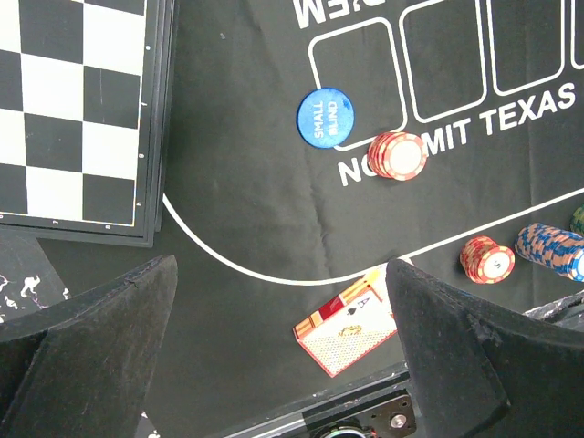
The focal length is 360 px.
**With sorted(objs, key=lambda o: o.x), would the chessboard at column 86, row 90 appear before or after a detection at the image's centre column?**
Before.

**Pulling the chessboard at column 86, row 90 to centre it in the picture: is the trailing edge its left or right side?**
Left.

